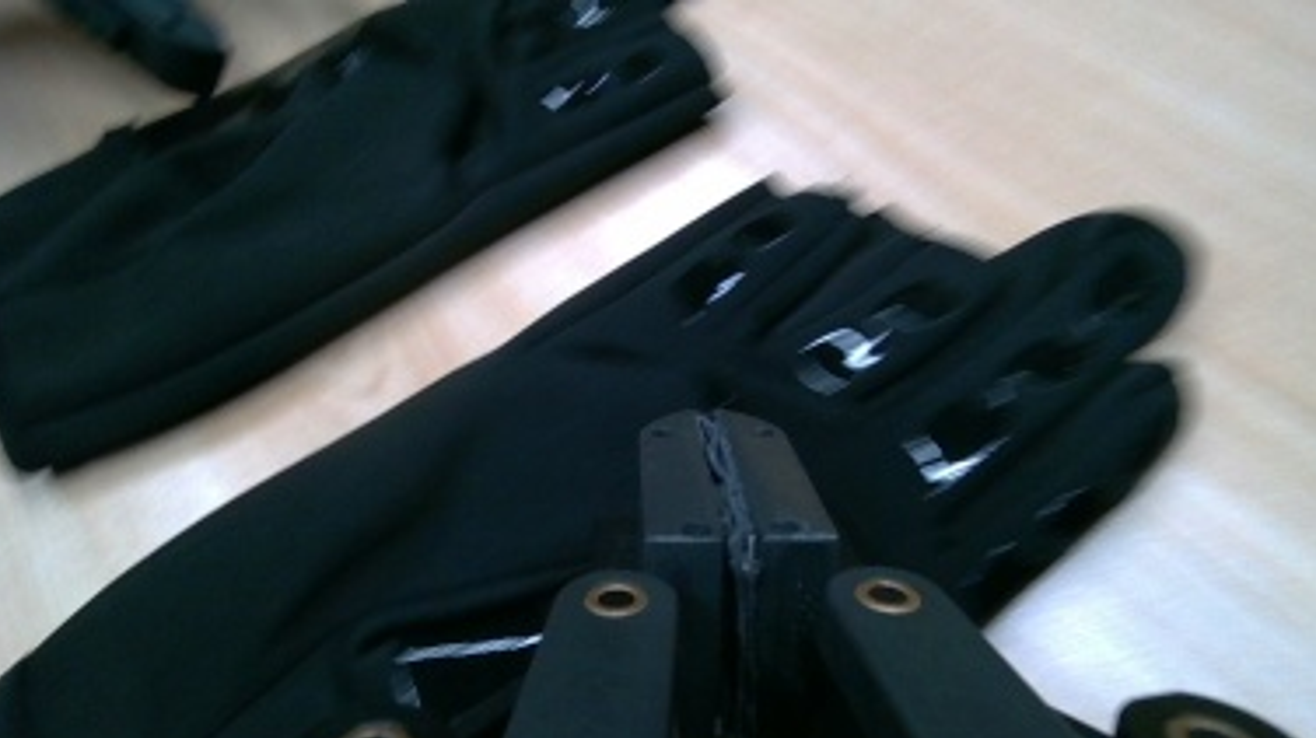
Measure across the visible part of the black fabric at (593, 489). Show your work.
Physical size ≈ 22.3 cm
Endpoints: (1, 681), (1173, 303)
Size in pixels = √((1173 − 1)² + (681 − 303)²) = 1231 px
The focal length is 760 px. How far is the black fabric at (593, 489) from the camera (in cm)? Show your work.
Distance = focal length × physical size / size in pixels = 760 × 22.3 / 1231 = 13.8 cm
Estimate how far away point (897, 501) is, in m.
0.12
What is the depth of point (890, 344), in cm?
13.6
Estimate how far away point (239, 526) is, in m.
0.13
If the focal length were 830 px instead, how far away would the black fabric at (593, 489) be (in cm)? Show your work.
Distance = focal length × physical size / size in pixels = 830 × 22.3 / 1231 = 15.0 cm
